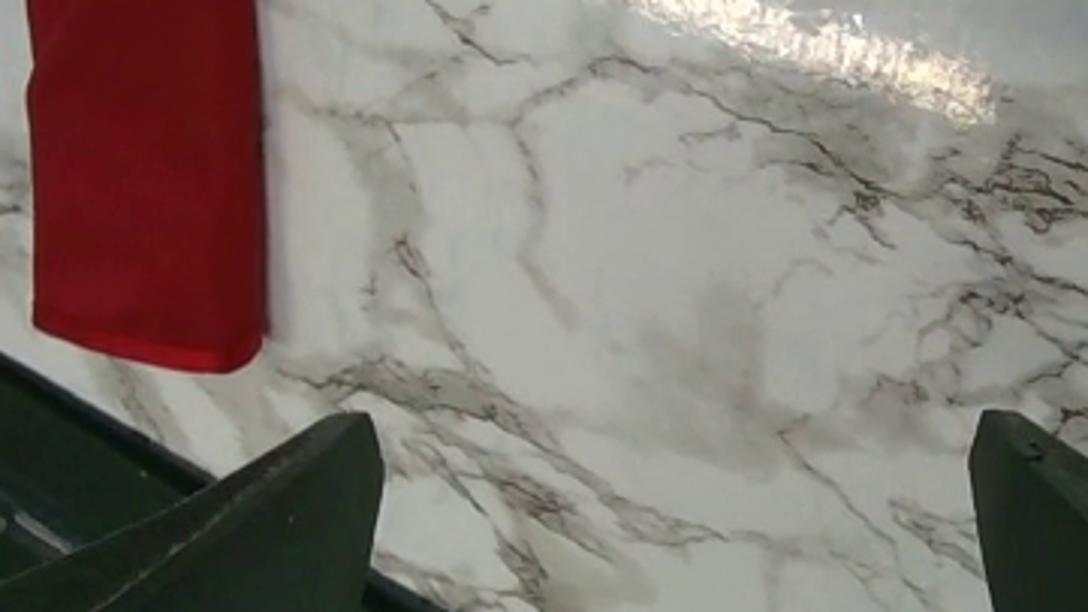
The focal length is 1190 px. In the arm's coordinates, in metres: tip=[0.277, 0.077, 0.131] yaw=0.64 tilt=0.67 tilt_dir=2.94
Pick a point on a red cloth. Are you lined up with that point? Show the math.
Red cloth: pixel (146, 88)
Where the gripper would land if it went straight down: (956, 185)
Gap right in the picture ≈ -0.222 m
Gap up in the picture ≈ 0.005 m
Picture right, in the arm's axes = (cos(yaw), sin(yaw)) = (cos(0.64), sin(0.64)) = (0.802, 0.597)
Picture up, in the arm's axes = (-sin(yaw), cos(yaw)) = (-0.597, 0.802)
Move = gap right * picture right + gap up * picture up = -0.222 * (0.802, 0.597) + 0.005 * (-0.597, 0.802) = (-0.181, -0.129) m
Target = tip + move = (0.277, 0.077) + (-0.181, -0.129) = (0.096, -0.052) m
Distance to move = sqrt((-0.181)^2 + (-0.129)^2) = 0.222 m
Lined up (within 0.02 m)? 0.222 >= 0.02, so no
